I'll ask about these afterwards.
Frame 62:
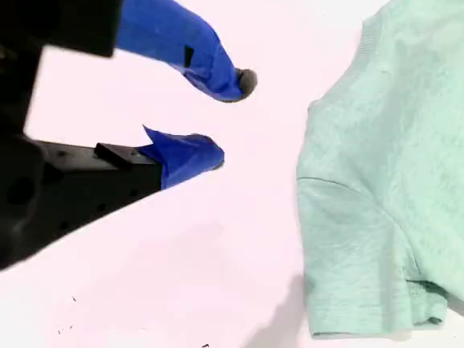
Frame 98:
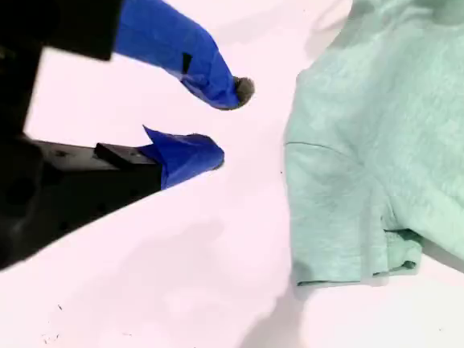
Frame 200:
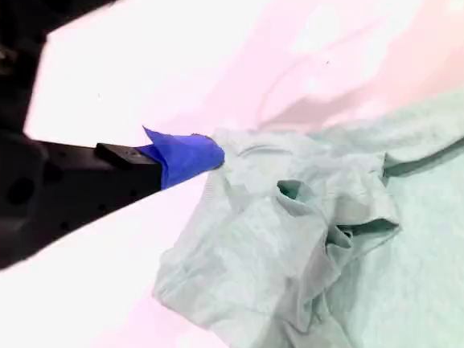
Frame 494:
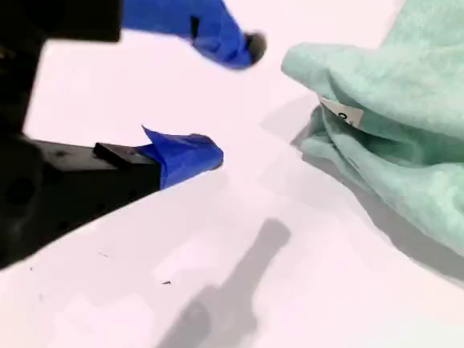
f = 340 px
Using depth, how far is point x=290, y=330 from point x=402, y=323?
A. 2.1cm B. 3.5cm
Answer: B
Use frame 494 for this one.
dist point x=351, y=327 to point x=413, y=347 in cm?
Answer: 1.7cm.
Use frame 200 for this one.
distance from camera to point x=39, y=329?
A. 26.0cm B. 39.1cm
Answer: A
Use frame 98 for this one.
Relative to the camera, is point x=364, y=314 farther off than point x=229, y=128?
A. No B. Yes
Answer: A
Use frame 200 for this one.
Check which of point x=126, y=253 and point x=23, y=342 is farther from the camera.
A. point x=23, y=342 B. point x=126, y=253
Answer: A
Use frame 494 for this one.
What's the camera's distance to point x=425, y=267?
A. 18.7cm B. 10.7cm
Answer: B
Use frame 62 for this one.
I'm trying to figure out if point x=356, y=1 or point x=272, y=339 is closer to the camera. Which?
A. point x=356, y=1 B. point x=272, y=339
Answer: B
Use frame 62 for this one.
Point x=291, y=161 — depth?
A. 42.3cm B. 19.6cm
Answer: B
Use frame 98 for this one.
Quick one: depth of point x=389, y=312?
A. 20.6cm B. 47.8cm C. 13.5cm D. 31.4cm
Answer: C
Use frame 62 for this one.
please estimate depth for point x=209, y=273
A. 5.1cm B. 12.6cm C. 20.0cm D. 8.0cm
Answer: C
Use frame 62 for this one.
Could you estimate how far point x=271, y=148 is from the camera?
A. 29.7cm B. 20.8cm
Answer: B
